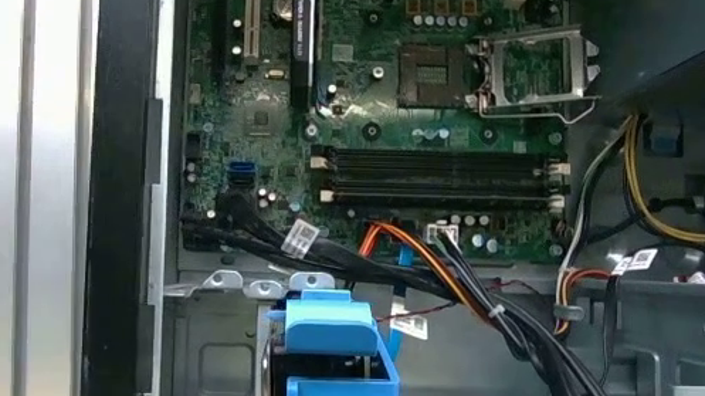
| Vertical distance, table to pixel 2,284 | 0 millimeters. |
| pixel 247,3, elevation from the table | 32 millimeters. |
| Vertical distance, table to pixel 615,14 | 55 millimeters. |
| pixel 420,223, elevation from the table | 24 millimeters. |
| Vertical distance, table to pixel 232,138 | 19 millimeters. |
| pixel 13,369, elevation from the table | 0 millimeters. |
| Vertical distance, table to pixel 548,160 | 26 millimeters. |
